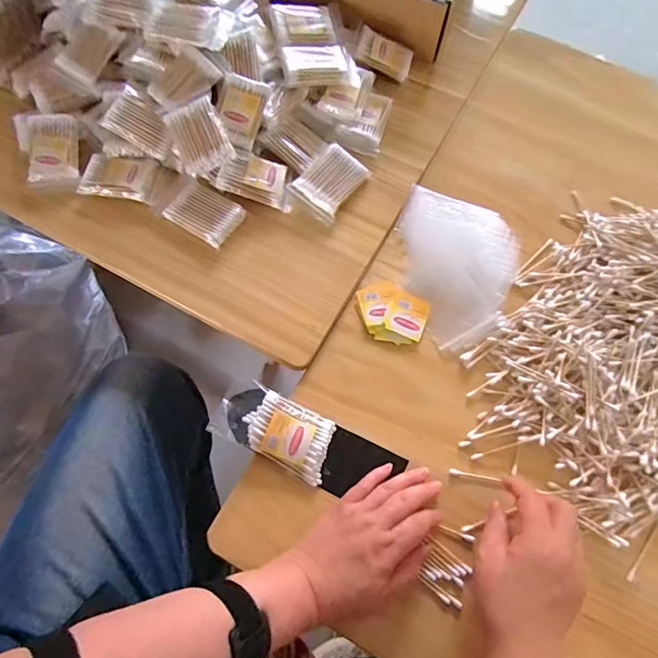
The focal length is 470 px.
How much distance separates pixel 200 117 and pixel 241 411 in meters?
0.331

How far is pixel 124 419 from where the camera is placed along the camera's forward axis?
505 millimetres

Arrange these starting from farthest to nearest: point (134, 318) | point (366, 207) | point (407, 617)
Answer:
point (134, 318)
point (366, 207)
point (407, 617)

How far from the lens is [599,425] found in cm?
45.4

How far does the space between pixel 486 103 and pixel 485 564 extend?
55.9 centimetres

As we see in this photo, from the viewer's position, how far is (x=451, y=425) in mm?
471

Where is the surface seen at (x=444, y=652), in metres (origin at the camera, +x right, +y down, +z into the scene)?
(0.099, 0.278, 0.404)

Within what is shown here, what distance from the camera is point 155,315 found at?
39.38 inches

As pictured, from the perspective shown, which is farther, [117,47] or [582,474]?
[117,47]

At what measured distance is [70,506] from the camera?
17.00 inches

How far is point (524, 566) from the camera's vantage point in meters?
0.353

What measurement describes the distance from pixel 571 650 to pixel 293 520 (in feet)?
0.904

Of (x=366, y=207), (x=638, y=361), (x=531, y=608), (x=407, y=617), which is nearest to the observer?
(x=531, y=608)

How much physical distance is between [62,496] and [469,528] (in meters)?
0.378

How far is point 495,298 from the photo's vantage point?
50.3 centimetres

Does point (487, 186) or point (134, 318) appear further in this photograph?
point (134, 318)

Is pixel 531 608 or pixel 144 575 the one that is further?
pixel 144 575

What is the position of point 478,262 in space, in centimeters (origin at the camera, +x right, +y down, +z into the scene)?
(16.4, -7.3, 51.8)

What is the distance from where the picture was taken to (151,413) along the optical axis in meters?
0.526

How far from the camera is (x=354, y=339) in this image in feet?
1.631

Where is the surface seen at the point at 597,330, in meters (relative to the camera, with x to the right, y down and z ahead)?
(0.282, 0.002, 0.496)

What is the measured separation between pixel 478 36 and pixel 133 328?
2.721ft

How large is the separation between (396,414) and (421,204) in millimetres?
244
